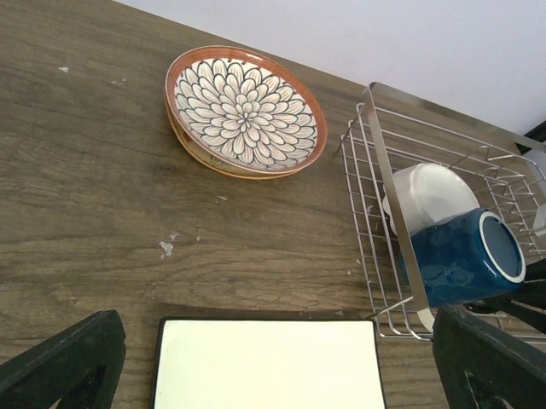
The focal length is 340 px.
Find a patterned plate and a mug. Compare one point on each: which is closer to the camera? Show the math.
Patterned plate: at (246, 111), depth ≈ 43.6 cm
Mug: at (461, 256), depth ≈ 30.3 cm
Depths: 30.3 < 43.6
Answer: mug
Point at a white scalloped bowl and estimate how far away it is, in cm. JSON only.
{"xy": [431, 194], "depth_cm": 42.5}
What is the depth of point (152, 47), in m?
0.458
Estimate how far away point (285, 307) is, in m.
0.344
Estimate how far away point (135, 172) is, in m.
0.353
